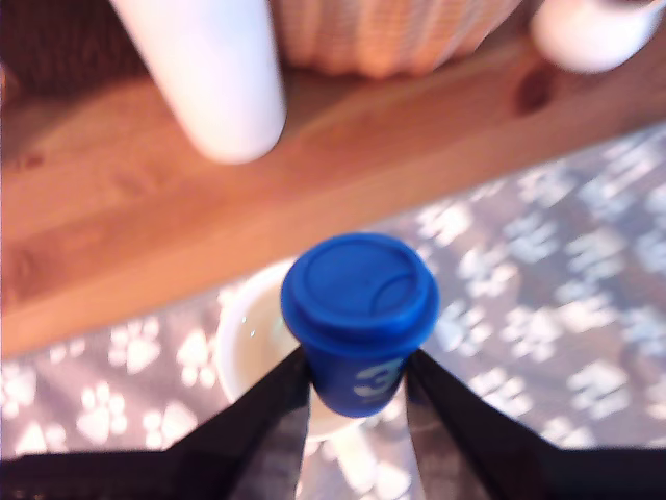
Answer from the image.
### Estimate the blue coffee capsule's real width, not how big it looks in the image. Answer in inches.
Close to 1.2 in.

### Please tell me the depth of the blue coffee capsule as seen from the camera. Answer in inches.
Its depth is about 3.5 in.

